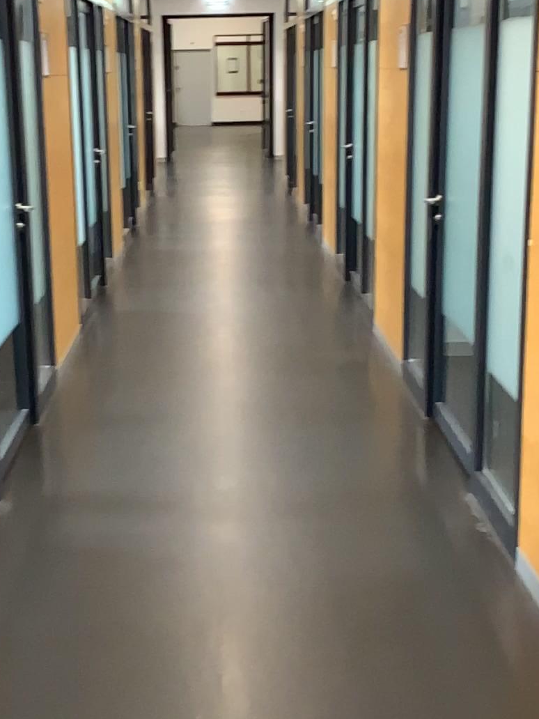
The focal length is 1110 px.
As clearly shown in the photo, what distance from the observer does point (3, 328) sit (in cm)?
420

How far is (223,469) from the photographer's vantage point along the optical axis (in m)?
4.52

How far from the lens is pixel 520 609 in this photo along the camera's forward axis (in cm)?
339

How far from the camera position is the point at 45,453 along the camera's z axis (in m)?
4.68

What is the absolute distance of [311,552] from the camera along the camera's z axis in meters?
3.78

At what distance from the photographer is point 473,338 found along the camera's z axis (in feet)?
16.1

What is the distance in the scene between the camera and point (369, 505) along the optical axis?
4.16 m

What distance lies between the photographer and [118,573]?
3.62 metres
